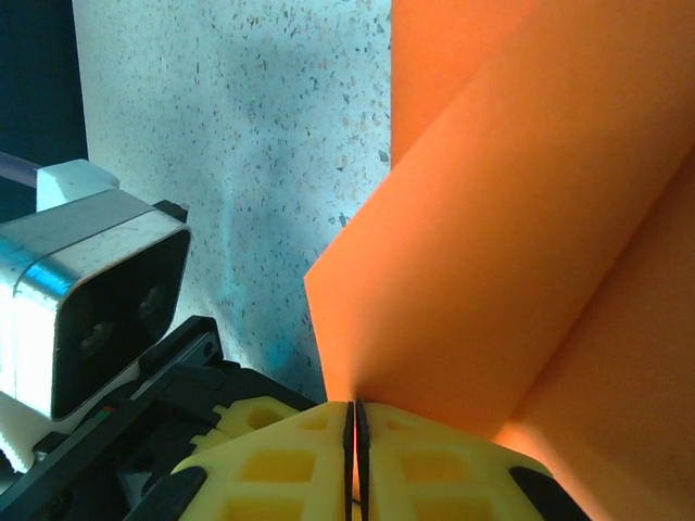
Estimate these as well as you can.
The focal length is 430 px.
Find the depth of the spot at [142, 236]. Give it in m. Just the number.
0.097

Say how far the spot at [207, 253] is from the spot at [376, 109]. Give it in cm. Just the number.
15.3

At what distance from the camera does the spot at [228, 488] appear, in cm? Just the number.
5.7

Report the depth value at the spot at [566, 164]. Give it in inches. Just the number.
2.5

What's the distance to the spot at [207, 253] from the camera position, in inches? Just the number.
9.3

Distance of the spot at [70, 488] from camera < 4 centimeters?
No

